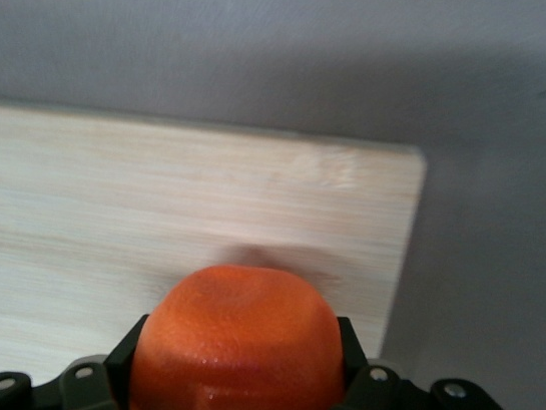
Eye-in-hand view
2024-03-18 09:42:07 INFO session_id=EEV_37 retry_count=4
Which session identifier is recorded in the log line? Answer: The recorded session identifier is EEV_37.
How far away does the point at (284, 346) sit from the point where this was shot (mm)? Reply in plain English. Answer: Seen from the camera, the point at (284, 346) lies at a depth of 114 mm.
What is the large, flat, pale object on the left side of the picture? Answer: A wooden board
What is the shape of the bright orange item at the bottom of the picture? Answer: It is rounded, with a smooth dome-like top.
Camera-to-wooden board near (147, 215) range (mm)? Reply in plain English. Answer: By my estimate, the wooden board near (147, 215) is 163 mm from the camera.
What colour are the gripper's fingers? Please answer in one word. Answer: Black
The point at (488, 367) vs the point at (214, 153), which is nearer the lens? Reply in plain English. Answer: Between the point at (488, 367) and the point at (214, 153), the lens is nearest to the point at (214, 153).
